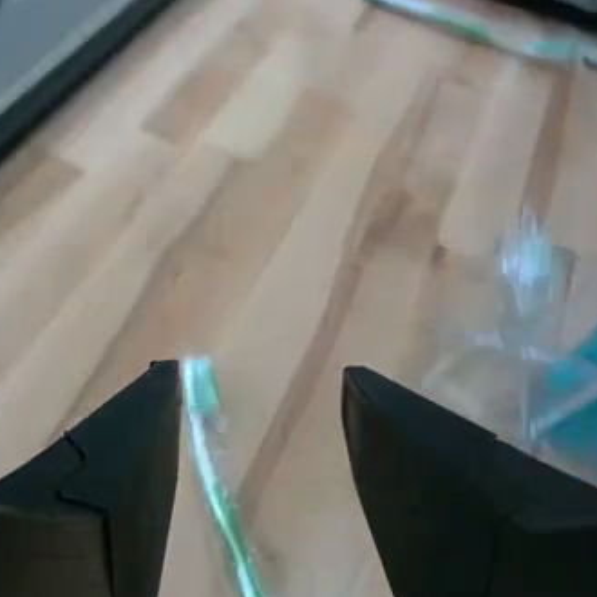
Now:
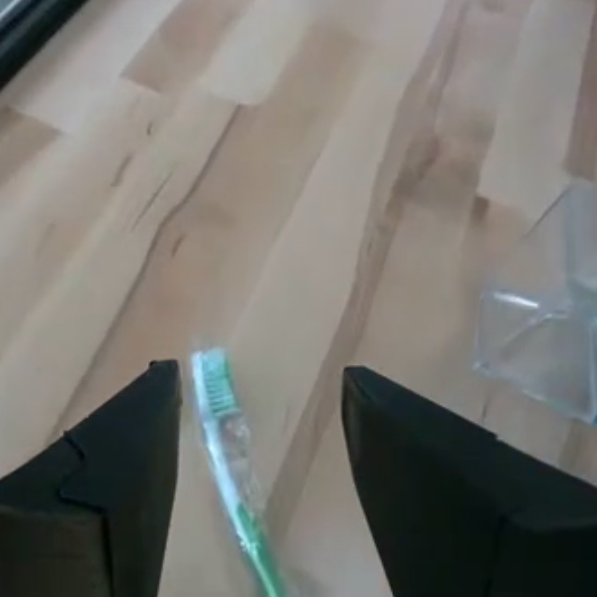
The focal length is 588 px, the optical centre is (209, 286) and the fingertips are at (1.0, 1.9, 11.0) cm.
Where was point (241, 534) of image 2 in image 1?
[215, 507]
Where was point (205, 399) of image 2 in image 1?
[193, 397]
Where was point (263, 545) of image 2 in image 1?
[233, 518]
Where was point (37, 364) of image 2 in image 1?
[54, 362]
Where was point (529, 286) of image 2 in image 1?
[475, 321]
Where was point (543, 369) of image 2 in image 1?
[485, 391]
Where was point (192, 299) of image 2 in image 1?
[189, 315]
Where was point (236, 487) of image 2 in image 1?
[213, 470]
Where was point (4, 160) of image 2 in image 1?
[35, 193]
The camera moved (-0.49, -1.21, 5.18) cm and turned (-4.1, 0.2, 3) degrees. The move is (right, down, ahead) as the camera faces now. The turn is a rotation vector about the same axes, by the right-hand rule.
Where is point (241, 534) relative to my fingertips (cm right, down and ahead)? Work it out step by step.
Match in image 1: (215, 507)
Lens distortion: small
With the camera's turn undone = (215, 507) rotated by (4.1, -0.2, -3) degrees = (223, 460)
Parallax in y = 460 - 534 = -74 px
Pixels from centre = 460 - 286 = 174 px
Depth = (focal length · move down - pixels from centre · move ahead) / parallax = (588 · (-1.21) - 174 · 5.18) / (-74) = (-711.48 - 901.32) / (-74) = -1612.8 / (-74) = 21.8 cm
Right of the camera = (x - centre x) · depth / focal length = (241 - 209) · 21.8 / 588 = 1.2 cm
Down from the camera = (y - centre y) · depth / focal length = (534 - 286) · 21.8 / 588 = 9.2 cm
From the fingertips = (right, down, depth) - fingertips = (1.2, 9.2, 21.8) - (1.0, 1.9, 11.0) = (0.2, 7.3, 10.8) cm
Is that point where the fingertips would close? no
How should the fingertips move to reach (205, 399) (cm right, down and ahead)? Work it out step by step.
Match in image 1: (193, 397)
Lens distortion: small
With the camera's turn undone = (193, 397) rotated by (4.1, -0.2, -3) degrees = (196, 355)
Parallax in y = 355 - 399 = -44 px
Pixels from centre = 355 - 286 = 69 px
Depth = (focal length · move down - pixels from centre · move ahead) / parallax = (588 · (-1.21) - 69 · 5.18) / (-44) = (-711.48 - 357.42) / (-44) = -1068.9 / (-44) = 24.3 cm
Right of the camera = (x - centre x) · depth / focal length = (205 - 209) · 24.3 / 588 = -0.2 cm
Down from the camera = (y - centre y) · depth / focal length = (399 - 286) · 24.3 / 588 = 4.7 cm
From the fingertips = (right, down, depth) - fingertips = (-0.2, 4.7, 24.3) - (1.0, 1.9, 11.0) = (-1.2, 2.8, 13.3) cm
Is that point where the fingertips would close? no
